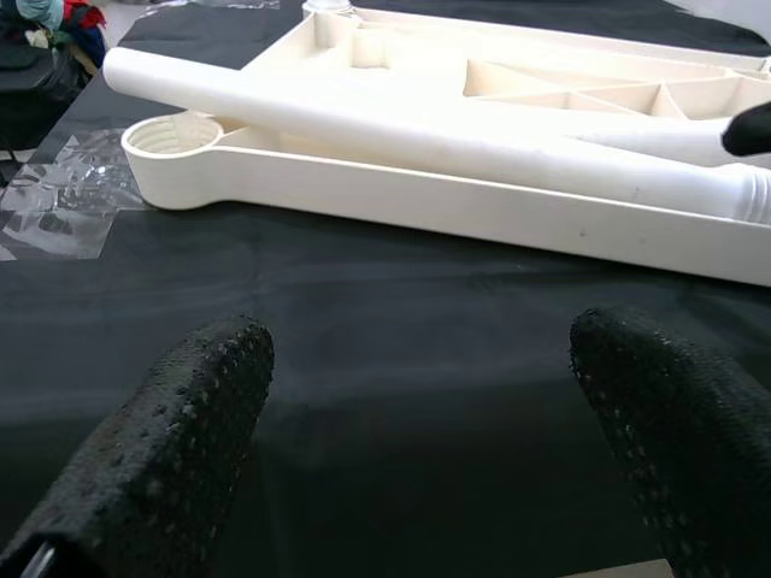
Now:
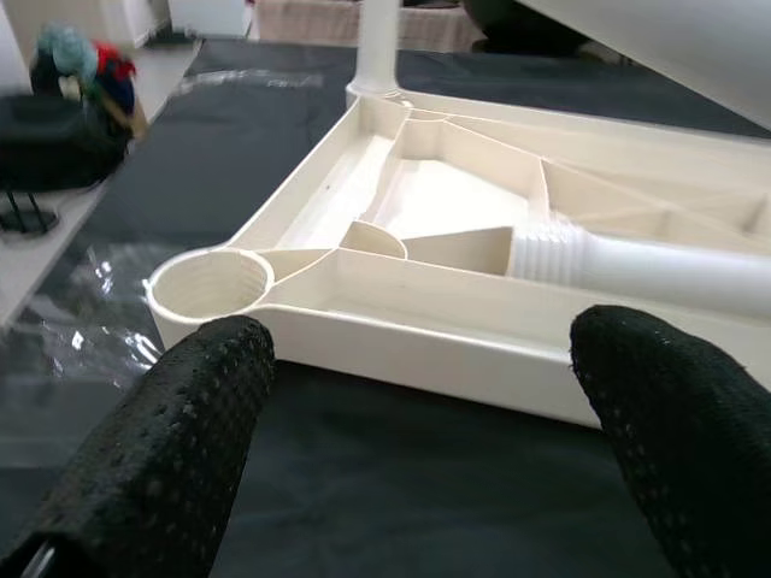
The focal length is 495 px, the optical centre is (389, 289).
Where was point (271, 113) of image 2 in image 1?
[231, 32]
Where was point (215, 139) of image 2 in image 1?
[178, 52]
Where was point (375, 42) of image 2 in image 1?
out of view
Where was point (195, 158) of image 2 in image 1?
hidden
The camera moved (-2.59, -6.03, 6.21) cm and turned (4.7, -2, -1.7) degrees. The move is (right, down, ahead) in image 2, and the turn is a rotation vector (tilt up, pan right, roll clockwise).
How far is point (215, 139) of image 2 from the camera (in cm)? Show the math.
Same point in image 1: (178, 52)
Lens distortion: small
With the camera's turn undone = (178, 52) rotated by (-4.7, 2, 1.7) degrees = (211, 97)
Shift in y = 97 − 139 = -42 px
Pixels from centre = 97 − 289 = -192 px
Depth = (focal length × move down − pixels from centre × move ahead) / shift = (495 × (-6.03) − (-192) × 6.21) / (-42) = (-2984.85 − (-1192.32)) / (-42) = -1792.53 / (-42) = 42.7 cm
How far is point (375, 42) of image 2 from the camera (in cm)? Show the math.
Same point in image 1: out of view, so can't triangulate
Depth ≈ 41.8 cm
